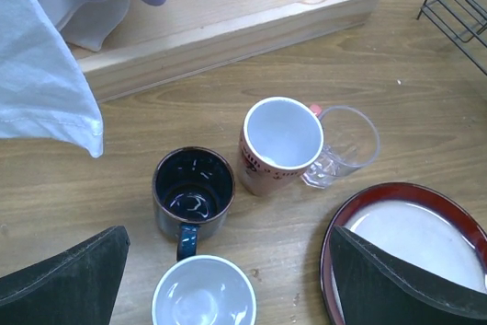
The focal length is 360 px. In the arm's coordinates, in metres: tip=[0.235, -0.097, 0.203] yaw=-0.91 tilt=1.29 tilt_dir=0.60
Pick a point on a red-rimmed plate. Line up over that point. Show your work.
Red-rimmed plate: at (407, 218)
Going straight down, the gripper lands at: (198, 294)
Gap right in the picture ≈ 0.210 m
Gap up in the picture ≈ 0.078 m
Picture right, in the arm's axes = (cos(yaw), sin(yaw)) = (cos(-0.91), sin(-0.91)) = (0.614, -0.790)
Picture up, in the arm's axes = (-sin(yaw), cos(yaw)) = (0.790, 0.614)
Move = gap right × picture right + gap up × picture up = 0.210 × (0.614, -0.790) + 0.078 × (0.790, 0.614) = (0.191, -0.118) m
Goal = tip + move = (0.235, -0.097) + (0.191, -0.118) = (0.426, -0.215) m
Distance to move = √(0.191² + (-0.118)²) = 0.225 m
Lined up before moving (within 0.02 m)? 0.225 ≥ 0.02, so no
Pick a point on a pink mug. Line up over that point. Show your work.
Pink mug: at (280, 142)
Going straight down, the gripper lands at: (198, 294)
Gap right in the picture ≈ 0.072 m
Gap up in the picture ≈ 0.142 m
Picture right, in the arm's axes = (cos(yaw), sin(yaw)) = (cos(-0.91), sin(-0.91)) = (0.614, -0.790)
Picture up, in the arm's axes = (-sin(yaw), cos(yaw)) = (0.790, 0.614)
Move = gap right × picture right + gap up × picture up = 0.072 × (0.614, -0.790) + 0.142 × (0.790, 0.614) = (0.156, 0.030) m
Goal = tip + move = (0.235, -0.097) + (0.156, 0.030) = (0.391, -0.067) m
Distance to move = √(0.156² + 0.030²) = 0.159 m
Lined up before moving (within 0.02 m)? 0.159 ≥ 0.02, so no
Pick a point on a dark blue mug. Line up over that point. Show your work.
Dark blue mug: at (192, 177)
Going straight down, the gripper lands at: (198, 294)
Gap right in the picture ≈ -0.011 m
Gap up in the picture ≈ 0.096 m
Picture right, in the arm's axes = (cos(yaw), sin(yaw)) = (cos(-0.91), sin(-0.91)) = (0.614, -0.790)
Picture up, in the arm's axes = (-sin(yaw), cos(yaw)) = (0.790, 0.614)
Move = gap right × picture right + gap up × picture up = -0.011 × (0.614, -0.790) + 0.096 × (0.790, 0.614) = (0.069, 0.068) m
Goal = tip + move = (0.235, -0.097) + (0.069, 0.068) = (0.304, -0.029) m
Distance to move = √(0.069² + 0.068²) = 0.097 m
Lined up before moving (within 0.02 m)? 0.097 ≥ 0.02, so no
